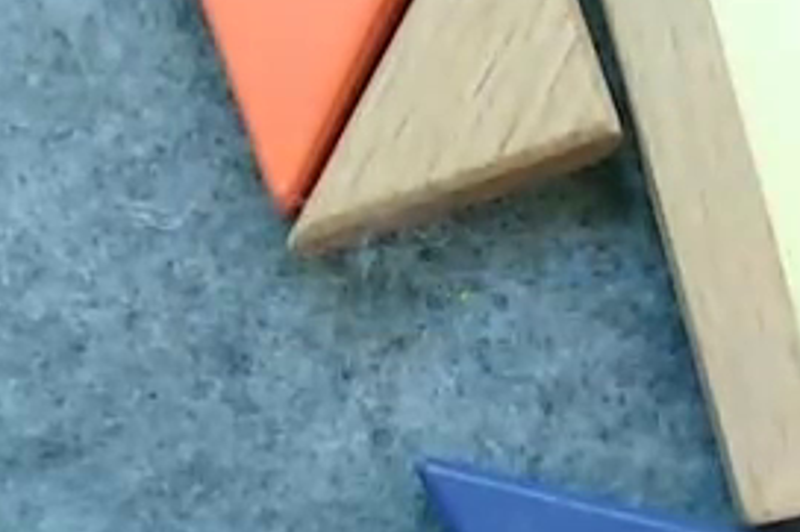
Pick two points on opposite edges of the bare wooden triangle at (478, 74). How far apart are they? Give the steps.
Real span ≈ 2.4 cm
Edges: (394, 30), (615, 147)
Span in the image = √((615 - 394)² + (147 - 30)²) = 250 px
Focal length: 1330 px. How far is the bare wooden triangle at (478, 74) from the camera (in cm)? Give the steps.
Depth = focal length × real span / span in the image = 1330 × 2.4 / 250 = 12.8 cm
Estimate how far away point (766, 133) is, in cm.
13.2
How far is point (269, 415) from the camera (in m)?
0.13
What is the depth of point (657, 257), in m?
0.13
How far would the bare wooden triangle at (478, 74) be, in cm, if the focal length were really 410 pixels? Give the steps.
Depth = focal length × real span / span in the image = 410 × 2.4 / 250 = 3.9 cm
